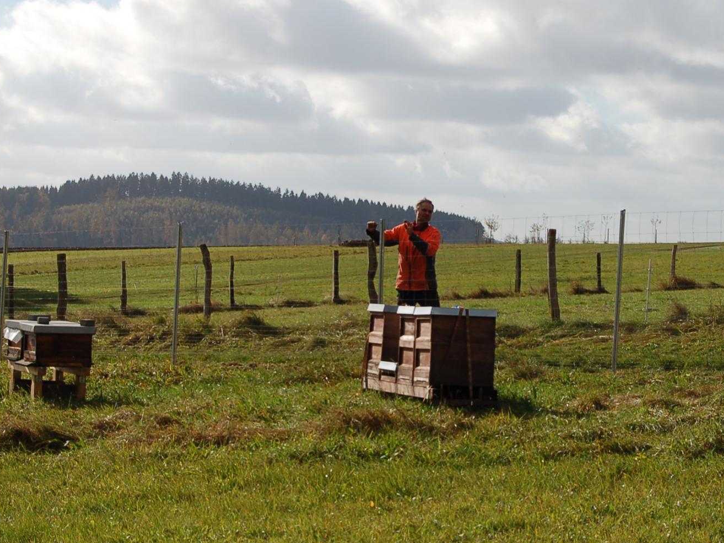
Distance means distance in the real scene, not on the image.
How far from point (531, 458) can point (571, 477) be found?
72cm

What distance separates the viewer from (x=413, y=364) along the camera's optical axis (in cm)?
1170

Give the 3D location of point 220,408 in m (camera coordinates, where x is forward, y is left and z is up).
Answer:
(11.33, 1.60, -1.55)

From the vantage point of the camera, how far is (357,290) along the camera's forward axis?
128 ft

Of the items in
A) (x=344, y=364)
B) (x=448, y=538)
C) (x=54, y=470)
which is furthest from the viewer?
(x=344, y=364)

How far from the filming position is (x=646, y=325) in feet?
63.7

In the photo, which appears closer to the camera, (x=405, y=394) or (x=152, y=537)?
(x=152, y=537)

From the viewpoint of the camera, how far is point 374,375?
41.3ft

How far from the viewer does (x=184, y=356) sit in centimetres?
1750

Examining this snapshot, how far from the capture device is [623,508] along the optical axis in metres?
7.18

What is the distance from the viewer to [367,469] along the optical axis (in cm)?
861

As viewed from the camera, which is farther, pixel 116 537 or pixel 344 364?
pixel 344 364

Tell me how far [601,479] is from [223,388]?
252 inches

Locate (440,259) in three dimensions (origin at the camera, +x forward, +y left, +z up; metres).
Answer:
(53.51, -4.26, 0.65)

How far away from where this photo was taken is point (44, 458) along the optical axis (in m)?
9.53

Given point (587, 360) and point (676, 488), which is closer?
point (676, 488)

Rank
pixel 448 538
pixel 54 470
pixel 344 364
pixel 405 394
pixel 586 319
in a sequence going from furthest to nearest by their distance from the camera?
pixel 586 319
pixel 344 364
pixel 405 394
pixel 54 470
pixel 448 538

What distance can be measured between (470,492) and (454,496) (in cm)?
17

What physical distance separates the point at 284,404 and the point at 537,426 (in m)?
3.08

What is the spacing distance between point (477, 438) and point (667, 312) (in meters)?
14.6

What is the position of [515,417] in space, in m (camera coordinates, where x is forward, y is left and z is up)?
(10.43, -1.62, -1.54)

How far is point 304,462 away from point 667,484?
123 inches

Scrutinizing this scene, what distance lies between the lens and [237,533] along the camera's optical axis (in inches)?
271
